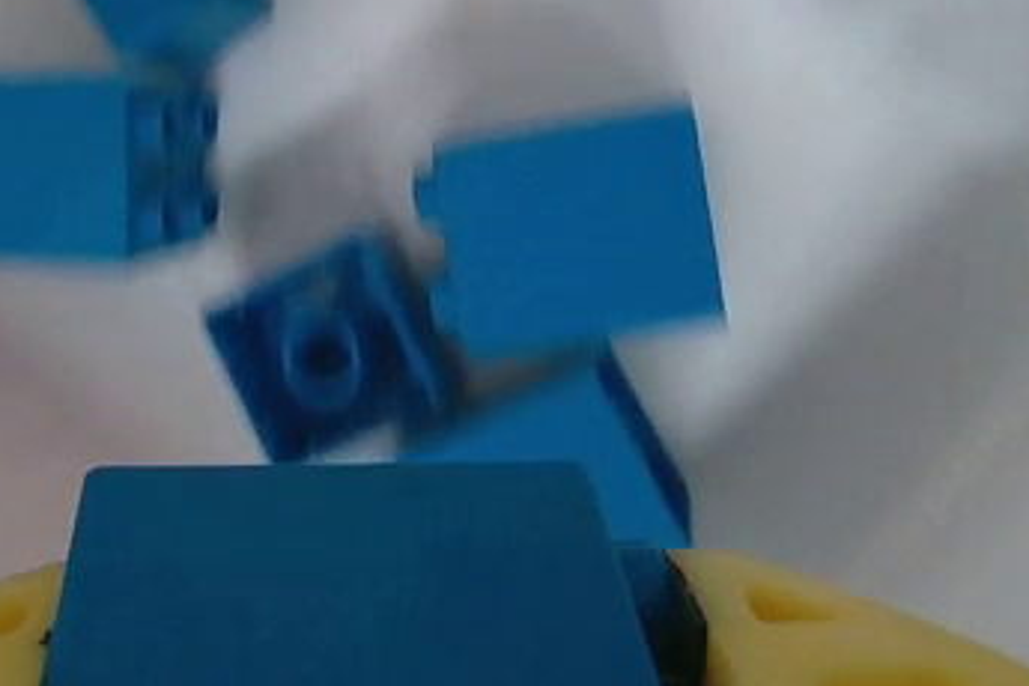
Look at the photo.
| the white plastic tub depth from viewpoint | 18 cm |
| the slightly blue brick located at (574, 225) - width | 4 cm |
| camera range to the slightly blue brick located at (574, 225) | 17 cm |
